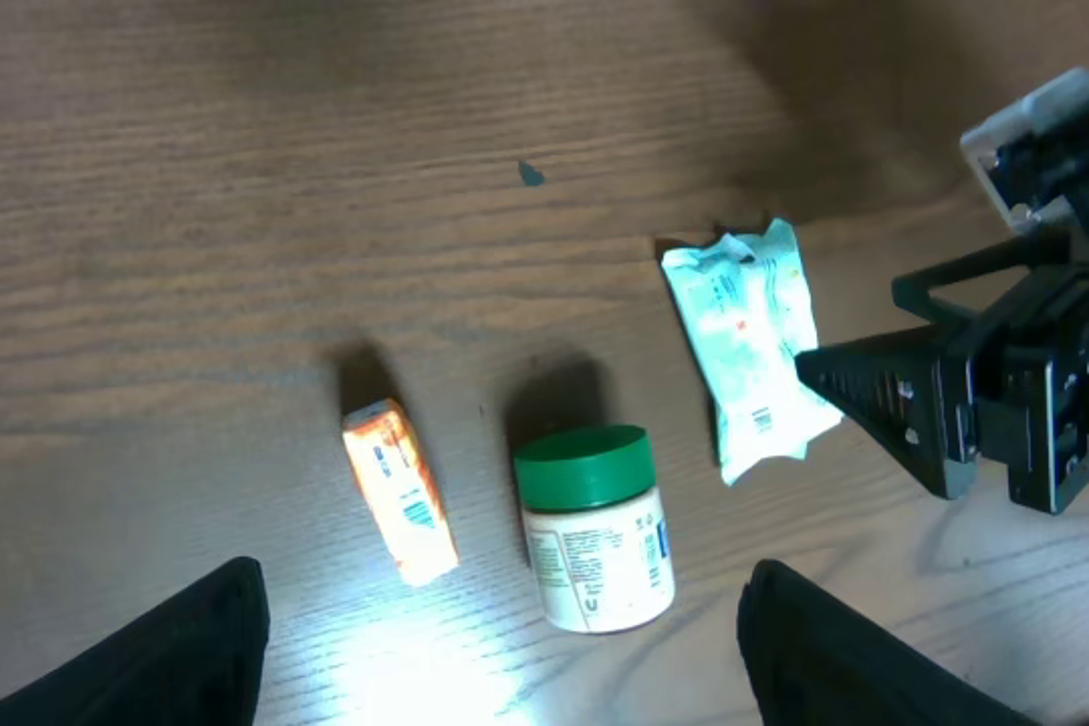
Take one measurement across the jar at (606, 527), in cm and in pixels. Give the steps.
Real size ≈ 6.3 cm
Opposite edges: (527, 544), (661, 517)
Size in the image = sqrt((661 - 527)^2 + (544 - 517)^2) = 137 px
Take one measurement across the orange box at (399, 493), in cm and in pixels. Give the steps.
Real size ≈ 2.8 cm
Opposite edges: (369, 506), (433, 480)
Size in the image = sqrt((433 - 369)^2 + (506 - 480)^2) = 69 px
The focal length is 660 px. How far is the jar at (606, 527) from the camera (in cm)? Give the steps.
Distance = focal length * real size / size in the image = 660 * 6.3 / 137 = 30.4 cm
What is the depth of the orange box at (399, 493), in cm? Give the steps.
Distance = focal length * real size / size in the image = 660 * 2.8 / 69 = 26.8 cm
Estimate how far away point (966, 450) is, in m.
0.23
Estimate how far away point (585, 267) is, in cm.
35.0
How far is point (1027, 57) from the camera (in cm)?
43.0
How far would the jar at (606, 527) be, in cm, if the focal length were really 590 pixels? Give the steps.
Distance = focal length * real size / size in the image = 590 * 6.3 / 137 = 27.1 cm
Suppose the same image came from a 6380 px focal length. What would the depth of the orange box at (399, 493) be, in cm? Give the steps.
Distance = focal length * real size / size in the image = 6380 * 2.8 / 69 = 258.9 cm
